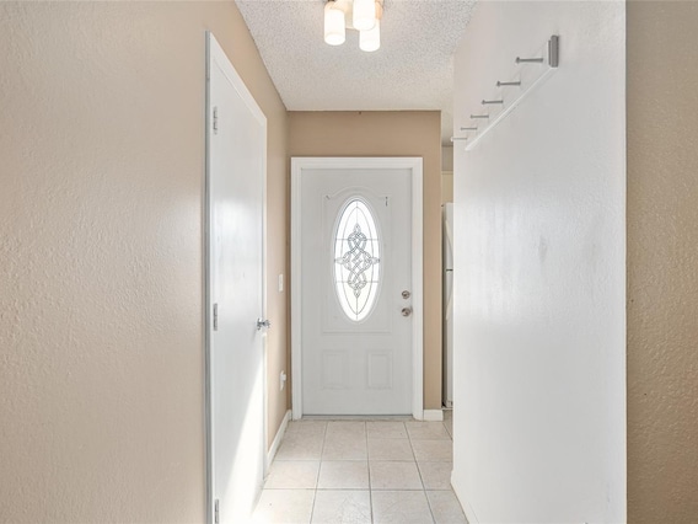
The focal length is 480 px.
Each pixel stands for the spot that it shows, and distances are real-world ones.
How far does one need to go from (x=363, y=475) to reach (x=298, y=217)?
1.90 meters

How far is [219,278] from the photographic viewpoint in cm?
184

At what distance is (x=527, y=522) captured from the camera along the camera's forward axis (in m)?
1.51

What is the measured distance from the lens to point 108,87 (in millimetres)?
1050

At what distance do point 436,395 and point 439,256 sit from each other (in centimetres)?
107

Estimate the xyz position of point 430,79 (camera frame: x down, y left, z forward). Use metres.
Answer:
(-1.16, -0.52, 3.05)

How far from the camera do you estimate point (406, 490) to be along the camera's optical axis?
2574 mm

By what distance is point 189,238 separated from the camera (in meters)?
1.56

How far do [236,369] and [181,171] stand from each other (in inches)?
38.8

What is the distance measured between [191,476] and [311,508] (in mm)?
1047

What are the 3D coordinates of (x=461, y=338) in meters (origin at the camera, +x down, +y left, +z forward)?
(0.38, -0.56, 2.37)

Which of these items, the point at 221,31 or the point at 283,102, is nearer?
the point at 221,31

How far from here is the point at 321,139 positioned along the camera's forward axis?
3734mm

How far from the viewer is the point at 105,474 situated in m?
1.04

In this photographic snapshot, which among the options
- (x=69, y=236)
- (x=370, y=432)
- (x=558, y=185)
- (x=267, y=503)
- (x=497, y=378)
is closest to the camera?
(x=69, y=236)

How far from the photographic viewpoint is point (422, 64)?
2.82 metres

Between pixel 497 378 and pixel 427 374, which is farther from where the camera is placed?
pixel 427 374

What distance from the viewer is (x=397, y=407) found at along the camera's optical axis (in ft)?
12.3

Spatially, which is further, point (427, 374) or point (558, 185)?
point (427, 374)

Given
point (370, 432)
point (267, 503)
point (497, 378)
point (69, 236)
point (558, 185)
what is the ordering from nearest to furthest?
1. point (69, 236)
2. point (558, 185)
3. point (497, 378)
4. point (267, 503)
5. point (370, 432)

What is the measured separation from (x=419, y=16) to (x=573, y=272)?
5.36ft

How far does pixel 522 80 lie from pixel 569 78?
1.15 ft

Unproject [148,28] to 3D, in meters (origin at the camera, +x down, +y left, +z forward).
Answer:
(-0.60, 0.52, 1.24)
